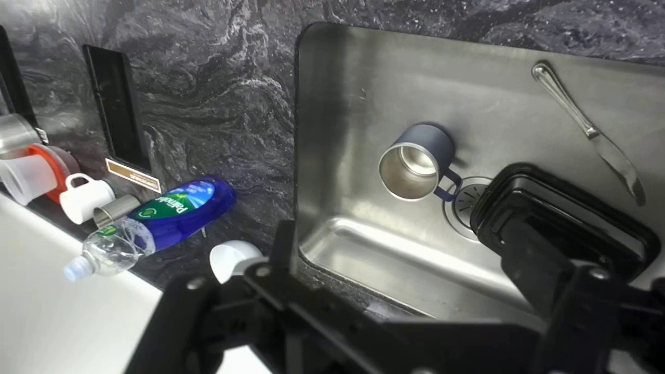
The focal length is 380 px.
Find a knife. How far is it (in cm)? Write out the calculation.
Position in the image: (568, 109)
Endpoints: (536, 63), (645, 196)
Span in the image = √((645 − 536)² + (196 − 63)²) = 172 px
Real span ≈ 22.0 cm
Depth = focal length × real span ÷ span in the image = 380 × 22.0 ÷ 172 = 48.6 cm
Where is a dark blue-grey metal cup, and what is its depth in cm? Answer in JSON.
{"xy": [434, 143], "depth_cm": 54.5}
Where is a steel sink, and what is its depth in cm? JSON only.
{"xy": [358, 88], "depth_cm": 63.8}
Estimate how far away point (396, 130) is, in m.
0.634
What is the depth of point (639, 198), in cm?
49.2
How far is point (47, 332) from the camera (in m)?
0.862
